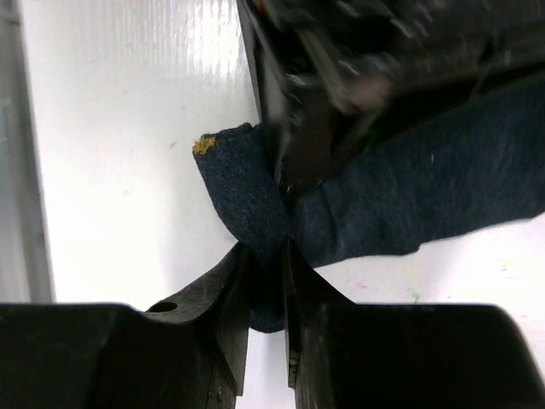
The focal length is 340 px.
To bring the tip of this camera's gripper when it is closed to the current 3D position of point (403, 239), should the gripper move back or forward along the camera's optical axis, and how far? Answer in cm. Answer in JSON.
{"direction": "forward", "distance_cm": 1.9}

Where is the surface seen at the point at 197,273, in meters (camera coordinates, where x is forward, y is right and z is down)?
(0.193, -0.047, 0.041)

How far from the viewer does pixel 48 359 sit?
31mm

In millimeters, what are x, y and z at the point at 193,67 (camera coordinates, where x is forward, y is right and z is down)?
(162, -42, -66)

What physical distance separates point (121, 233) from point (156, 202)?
0.096 ft

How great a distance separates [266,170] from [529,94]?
117mm

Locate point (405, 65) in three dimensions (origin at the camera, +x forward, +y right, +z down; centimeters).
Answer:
(6.3, 2.4, -2.6)

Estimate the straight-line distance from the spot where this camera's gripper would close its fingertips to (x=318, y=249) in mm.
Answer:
33

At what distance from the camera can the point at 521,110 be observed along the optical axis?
0.478 feet

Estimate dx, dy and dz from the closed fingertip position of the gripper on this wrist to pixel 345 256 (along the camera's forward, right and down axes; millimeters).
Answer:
(27, 40, 10)

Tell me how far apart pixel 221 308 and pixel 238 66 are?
0.406 ft

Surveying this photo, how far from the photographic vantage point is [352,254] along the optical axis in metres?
0.176

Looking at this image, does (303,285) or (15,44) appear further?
(15,44)

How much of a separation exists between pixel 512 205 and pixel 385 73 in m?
0.141

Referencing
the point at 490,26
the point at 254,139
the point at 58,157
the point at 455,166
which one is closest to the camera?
the point at 490,26

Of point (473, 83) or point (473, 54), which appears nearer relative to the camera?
point (473, 54)

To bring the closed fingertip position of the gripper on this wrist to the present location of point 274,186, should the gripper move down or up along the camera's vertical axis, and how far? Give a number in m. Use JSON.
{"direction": "up", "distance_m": 0.025}

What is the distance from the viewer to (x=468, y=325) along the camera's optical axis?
3.3 cm

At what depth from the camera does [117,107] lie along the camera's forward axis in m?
0.170

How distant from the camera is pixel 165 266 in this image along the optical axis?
19.3 cm

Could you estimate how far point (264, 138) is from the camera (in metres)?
0.130

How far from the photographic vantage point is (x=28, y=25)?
0.163m

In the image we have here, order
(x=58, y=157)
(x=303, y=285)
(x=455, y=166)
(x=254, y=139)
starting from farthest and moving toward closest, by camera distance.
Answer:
(x=58, y=157)
(x=455, y=166)
(x=254, y=139)
(x=303, y=285)

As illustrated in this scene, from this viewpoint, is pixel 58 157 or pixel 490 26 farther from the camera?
pixel 58 157

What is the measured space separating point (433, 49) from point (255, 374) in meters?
0.207

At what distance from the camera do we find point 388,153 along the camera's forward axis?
0.157 m

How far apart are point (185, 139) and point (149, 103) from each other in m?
0.025
